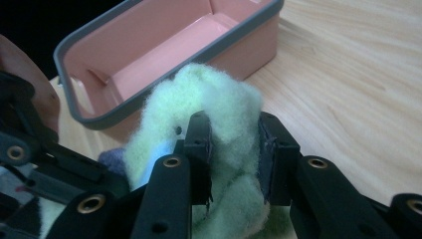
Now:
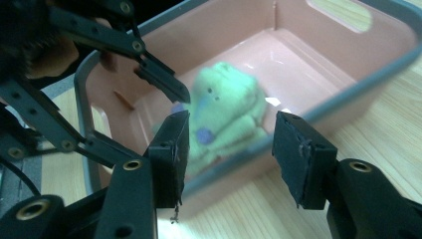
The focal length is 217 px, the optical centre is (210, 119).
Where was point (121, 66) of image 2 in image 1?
[91, 48]
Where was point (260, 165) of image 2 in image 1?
hidden
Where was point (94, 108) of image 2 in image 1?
[73, 79]
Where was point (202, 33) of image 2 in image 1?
[154, 20]
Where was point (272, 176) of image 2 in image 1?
hidden
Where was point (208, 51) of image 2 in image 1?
[161, 35]
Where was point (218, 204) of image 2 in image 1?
hidden
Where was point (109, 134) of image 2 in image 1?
[87, 95]
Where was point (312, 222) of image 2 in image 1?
hidden
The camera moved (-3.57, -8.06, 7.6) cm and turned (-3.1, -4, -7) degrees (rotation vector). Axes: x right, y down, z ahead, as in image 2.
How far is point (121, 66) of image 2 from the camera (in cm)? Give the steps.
Match in image 1: (91, 48)
Lens distortion: small
Corrected for the turn = (91, 48) rotated by (3.1, 4, 7) degrees = (118, 24)
Parallax in y = 24 - 66 = -42 px
Pixels from centre = 24 - 119 = -95 px
Depth = (focal length · move down - pixels from centre · move ahead) / parallax = (217 · (-8.06) - (-95) · 7.6) / (-42) = (-1749.02 - (-722)) / (-42) = -1027.02 / (-42) = 24.5 cm
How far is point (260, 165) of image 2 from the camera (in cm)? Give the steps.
Match in image 1: hidden, so can't triangulate
Depth ≈ 17.9 cm
